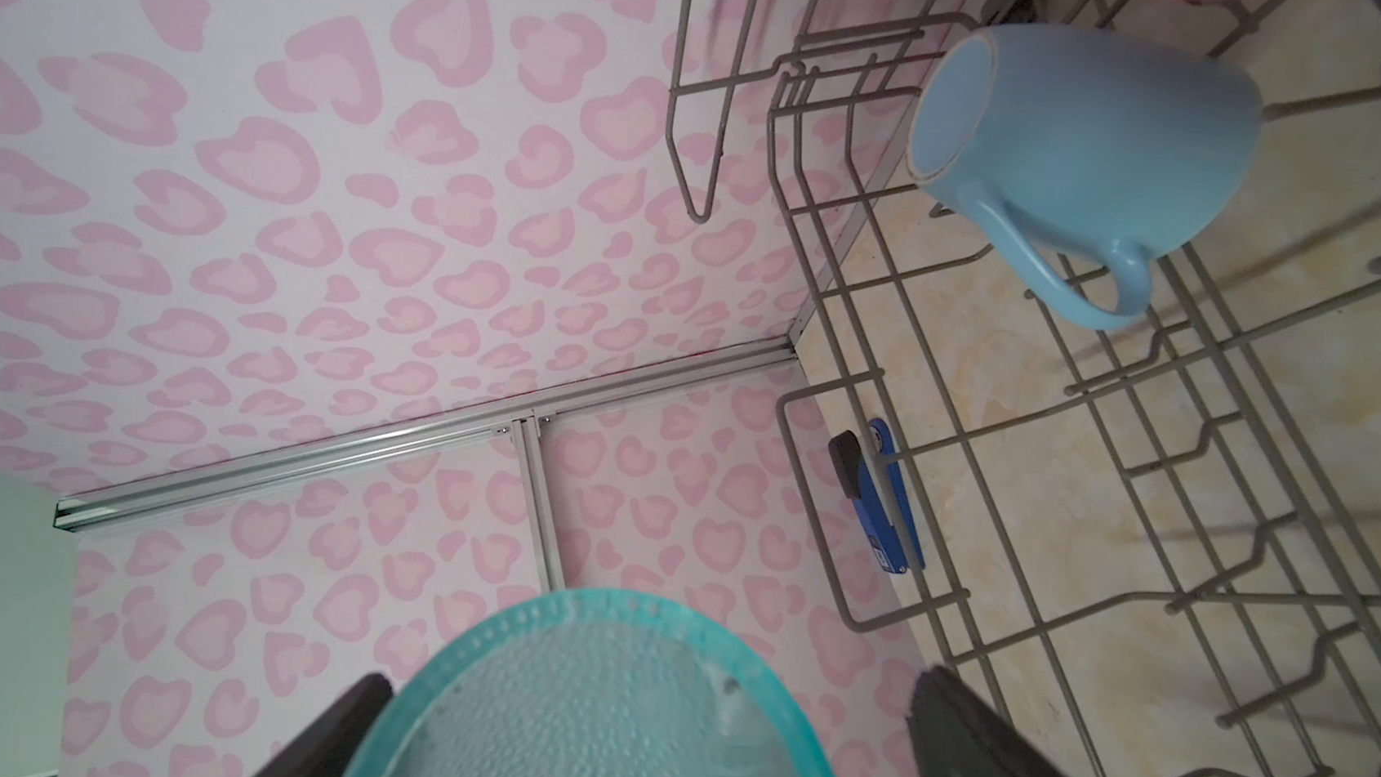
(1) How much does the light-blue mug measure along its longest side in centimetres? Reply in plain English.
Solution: It's 12.1 cm long.
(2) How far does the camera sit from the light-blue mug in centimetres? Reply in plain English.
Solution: The depth is 20.8 cm.
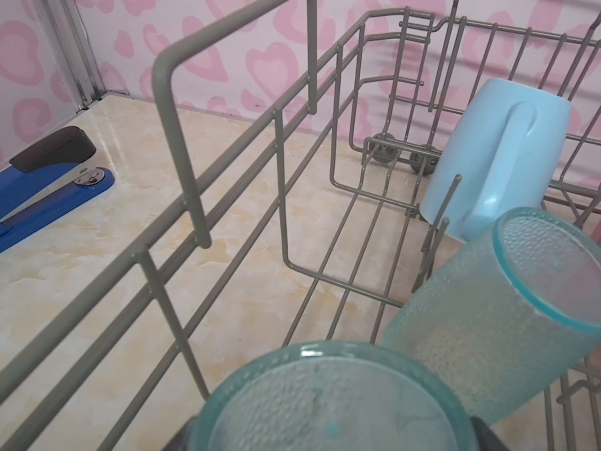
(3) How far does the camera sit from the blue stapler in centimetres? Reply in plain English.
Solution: The depth is 31.3 cm.
